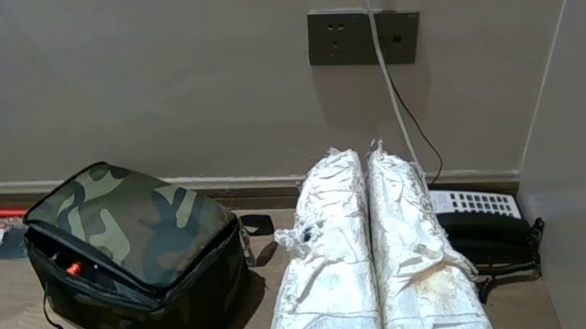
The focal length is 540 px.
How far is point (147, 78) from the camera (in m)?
0.908
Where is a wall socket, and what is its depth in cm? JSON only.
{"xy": [338, 28], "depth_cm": 83.5}
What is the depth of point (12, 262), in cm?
101.4
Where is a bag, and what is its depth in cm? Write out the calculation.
Position in the image: (136, 258)
Edges: (25, 214), (229, 318)
Span in the image = √((229 - 25)² + (318 - 214)²) = 229 px
Physical span ≈ 36.0 cm
Distance from the camera = focal length × physical span / span in the image = 540 × 36.0 / 229 = 84.9 cm
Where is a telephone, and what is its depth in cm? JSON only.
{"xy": [493, 237], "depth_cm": 93.9}
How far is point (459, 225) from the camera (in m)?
0.936
